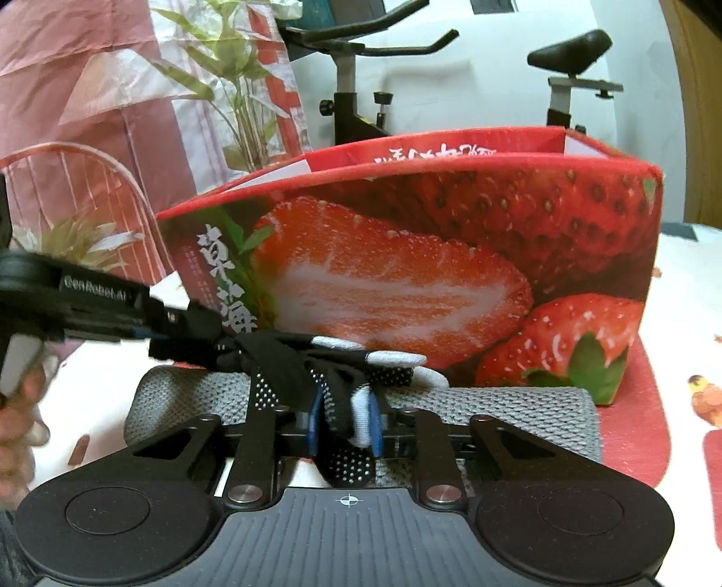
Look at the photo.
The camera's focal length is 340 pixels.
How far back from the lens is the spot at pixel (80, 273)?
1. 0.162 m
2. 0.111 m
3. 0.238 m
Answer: 2.
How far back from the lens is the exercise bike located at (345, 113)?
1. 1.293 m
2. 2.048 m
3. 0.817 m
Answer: 3.
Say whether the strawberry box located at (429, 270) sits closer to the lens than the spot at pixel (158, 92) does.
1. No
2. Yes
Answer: 2.
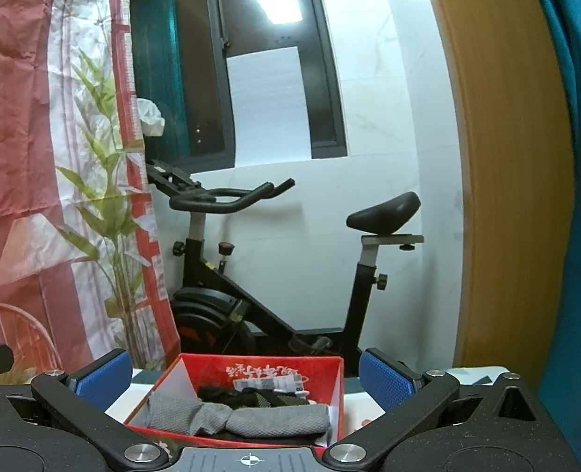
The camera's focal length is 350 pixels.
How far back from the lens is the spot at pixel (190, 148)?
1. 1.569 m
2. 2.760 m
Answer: 1.
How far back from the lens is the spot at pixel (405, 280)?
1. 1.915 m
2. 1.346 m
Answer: 2.
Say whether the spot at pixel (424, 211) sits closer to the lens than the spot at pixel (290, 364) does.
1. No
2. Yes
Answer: 1.
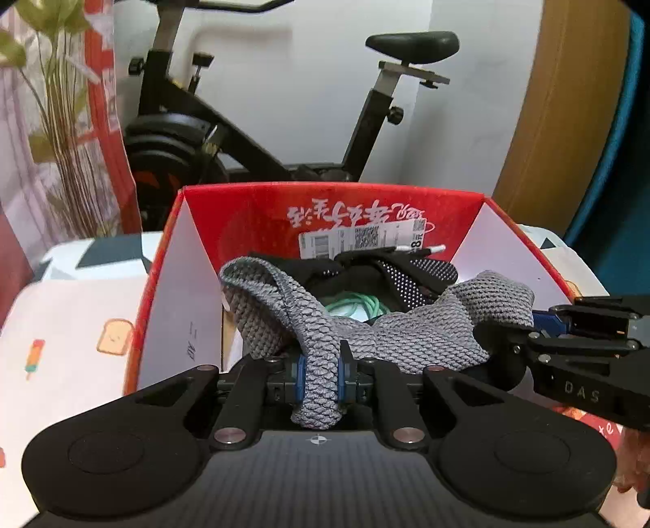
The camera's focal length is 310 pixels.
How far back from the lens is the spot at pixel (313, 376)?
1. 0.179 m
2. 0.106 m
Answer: 2.
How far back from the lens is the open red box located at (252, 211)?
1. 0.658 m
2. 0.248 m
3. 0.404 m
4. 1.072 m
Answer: 2.
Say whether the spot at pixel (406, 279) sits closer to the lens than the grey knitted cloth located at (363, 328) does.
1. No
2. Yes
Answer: 1.
